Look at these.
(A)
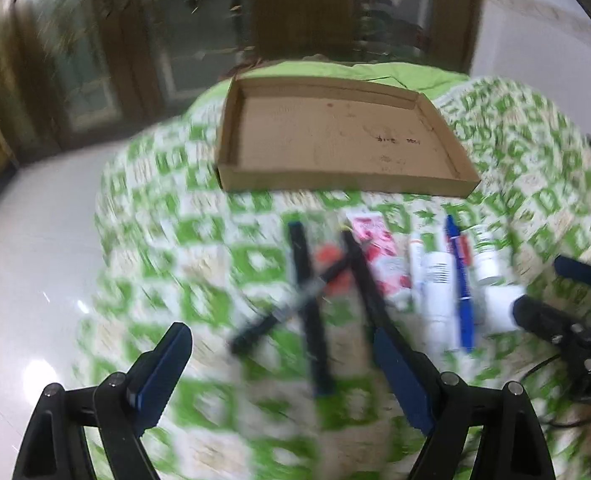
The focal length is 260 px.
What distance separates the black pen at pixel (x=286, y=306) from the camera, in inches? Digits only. 7.2
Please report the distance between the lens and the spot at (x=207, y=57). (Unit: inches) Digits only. 36.2
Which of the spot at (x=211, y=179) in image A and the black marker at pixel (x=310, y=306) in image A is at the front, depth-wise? black marker at pixel (x=310, y=306) in image A
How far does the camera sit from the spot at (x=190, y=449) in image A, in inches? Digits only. 4.5
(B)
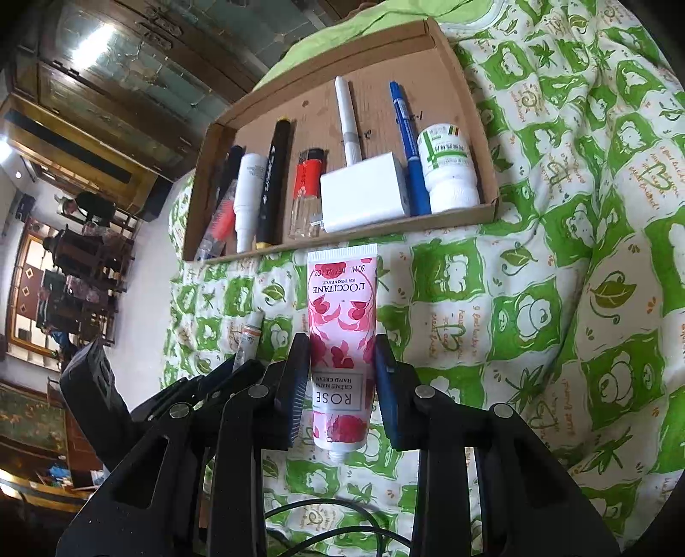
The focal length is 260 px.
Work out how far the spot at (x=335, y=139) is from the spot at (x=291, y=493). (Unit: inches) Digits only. 11.9
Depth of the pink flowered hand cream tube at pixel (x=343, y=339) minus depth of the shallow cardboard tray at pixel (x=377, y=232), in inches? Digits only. -2.1
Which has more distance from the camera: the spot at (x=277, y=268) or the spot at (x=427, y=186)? spot at (x=277, y=268)
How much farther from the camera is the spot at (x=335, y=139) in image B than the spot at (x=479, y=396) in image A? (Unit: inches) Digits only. 6.0
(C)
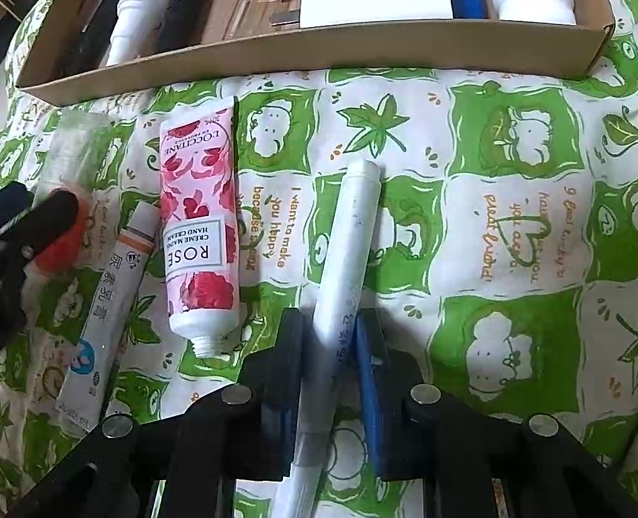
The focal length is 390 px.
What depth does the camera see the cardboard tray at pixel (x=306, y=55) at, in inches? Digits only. 5.2
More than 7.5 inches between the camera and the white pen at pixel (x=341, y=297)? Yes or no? no
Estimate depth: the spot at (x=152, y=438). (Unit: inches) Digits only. 2.8
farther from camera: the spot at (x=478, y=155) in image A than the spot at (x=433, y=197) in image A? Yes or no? yes
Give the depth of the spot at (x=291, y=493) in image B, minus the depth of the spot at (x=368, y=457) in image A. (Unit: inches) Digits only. 1.6
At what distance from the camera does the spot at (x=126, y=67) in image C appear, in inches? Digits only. 5.7
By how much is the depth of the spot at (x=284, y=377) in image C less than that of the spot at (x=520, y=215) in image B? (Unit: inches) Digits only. 1.6
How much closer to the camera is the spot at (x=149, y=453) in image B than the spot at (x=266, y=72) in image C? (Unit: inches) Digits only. 4.0
